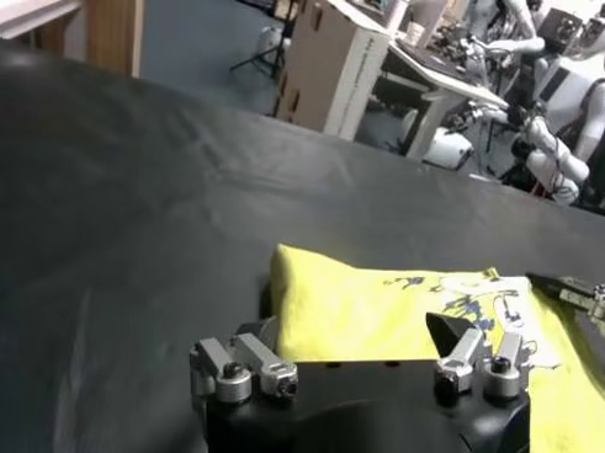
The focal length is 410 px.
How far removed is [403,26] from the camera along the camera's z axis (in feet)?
6.103

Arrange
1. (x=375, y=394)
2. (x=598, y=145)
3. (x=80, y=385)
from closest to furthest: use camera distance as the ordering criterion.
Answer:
(x=375, y=394)
(x=80, y=385)
(x=598, y=145)

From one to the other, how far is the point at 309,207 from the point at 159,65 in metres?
2.782

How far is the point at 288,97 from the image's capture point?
1.661 meters

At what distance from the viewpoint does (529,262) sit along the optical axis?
509 mm

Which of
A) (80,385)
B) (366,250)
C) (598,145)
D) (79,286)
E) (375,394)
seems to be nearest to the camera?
(375,394)

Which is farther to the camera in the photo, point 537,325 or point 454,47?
point 454,47

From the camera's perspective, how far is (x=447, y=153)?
2.867 meters

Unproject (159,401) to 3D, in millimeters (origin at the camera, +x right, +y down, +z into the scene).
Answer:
(-80, 99, 234)

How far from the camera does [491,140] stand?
3936 millimetres

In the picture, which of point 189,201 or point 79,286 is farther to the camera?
point 189,201

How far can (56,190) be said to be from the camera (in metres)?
0.348

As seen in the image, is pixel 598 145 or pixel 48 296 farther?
pixel 598 145

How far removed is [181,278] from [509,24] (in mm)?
2984

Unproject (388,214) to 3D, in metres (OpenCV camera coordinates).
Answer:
(0.107, -0.014, 0.491)

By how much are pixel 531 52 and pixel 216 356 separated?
287.0cm

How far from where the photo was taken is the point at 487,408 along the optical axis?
0.140 m

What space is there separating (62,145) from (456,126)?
84.20 inches

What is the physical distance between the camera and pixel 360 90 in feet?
3.988

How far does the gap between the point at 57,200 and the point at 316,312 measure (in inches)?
8.92

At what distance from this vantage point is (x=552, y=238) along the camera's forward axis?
1.957ft

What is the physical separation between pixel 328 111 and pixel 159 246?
1.011m

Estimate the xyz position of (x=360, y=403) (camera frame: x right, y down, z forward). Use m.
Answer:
(0.021, 0.063, 0.142)
